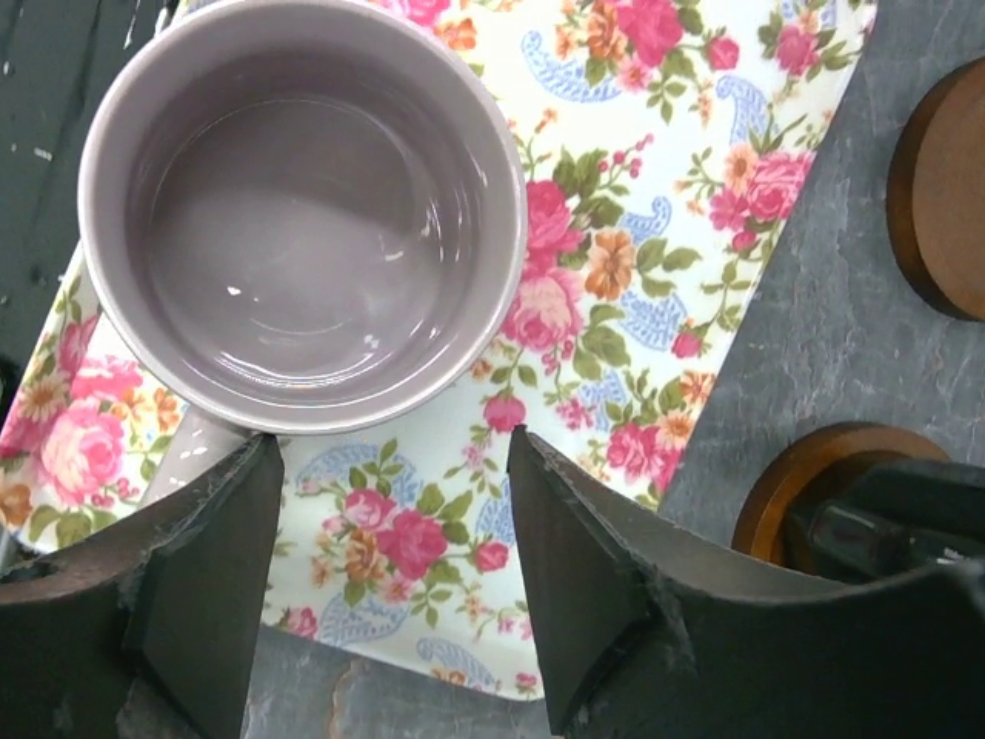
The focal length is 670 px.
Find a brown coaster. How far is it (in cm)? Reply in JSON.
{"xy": [973, 183], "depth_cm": 26.5}
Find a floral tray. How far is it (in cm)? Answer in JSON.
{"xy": [670, 96], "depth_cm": 23.9}
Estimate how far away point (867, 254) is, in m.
0.269
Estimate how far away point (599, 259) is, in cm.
24.1
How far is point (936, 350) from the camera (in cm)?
28.3
